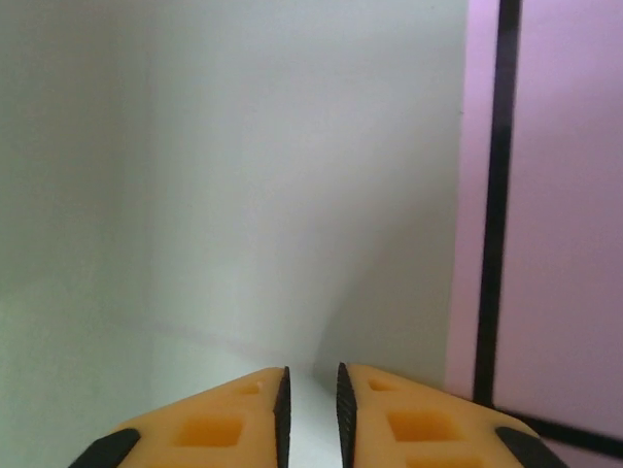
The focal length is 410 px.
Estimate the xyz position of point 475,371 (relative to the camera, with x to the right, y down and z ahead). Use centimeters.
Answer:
(3.3, 2.8, 8.2)

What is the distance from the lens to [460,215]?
8.2cm

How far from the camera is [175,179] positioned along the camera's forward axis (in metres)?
0.12

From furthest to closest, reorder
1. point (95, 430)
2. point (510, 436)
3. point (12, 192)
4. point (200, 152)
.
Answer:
point (12, 192)
point (95, 430)
point (200, 152)
point (510, 436)

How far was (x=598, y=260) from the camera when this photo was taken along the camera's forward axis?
7.1 centimetres

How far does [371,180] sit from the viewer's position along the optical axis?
0.09 m

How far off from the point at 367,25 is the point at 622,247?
66 millimetres

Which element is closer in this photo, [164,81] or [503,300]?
[503,300]

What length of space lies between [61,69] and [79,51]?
1.3 centimetres

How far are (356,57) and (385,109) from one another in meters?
0.01

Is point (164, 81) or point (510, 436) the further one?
point (164, 81)

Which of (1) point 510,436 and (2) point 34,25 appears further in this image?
(2) point 34,25

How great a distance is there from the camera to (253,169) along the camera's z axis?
0.351 ft

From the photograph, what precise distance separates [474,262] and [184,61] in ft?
0.31

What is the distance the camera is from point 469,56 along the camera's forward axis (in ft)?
0.26

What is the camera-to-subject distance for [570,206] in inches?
2.86

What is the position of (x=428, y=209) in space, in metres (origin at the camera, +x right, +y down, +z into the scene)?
(0.024, -0.005, 0.085)

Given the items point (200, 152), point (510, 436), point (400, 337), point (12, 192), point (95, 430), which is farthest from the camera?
point (12, 192)

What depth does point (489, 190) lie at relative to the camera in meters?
0.08

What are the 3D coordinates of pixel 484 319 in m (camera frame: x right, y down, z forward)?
(0.034, 0.017, 0.081)

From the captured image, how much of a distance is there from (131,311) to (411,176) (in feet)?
0.34

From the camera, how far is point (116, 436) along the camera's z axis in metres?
0.06

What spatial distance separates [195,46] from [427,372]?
10.5 centimetres
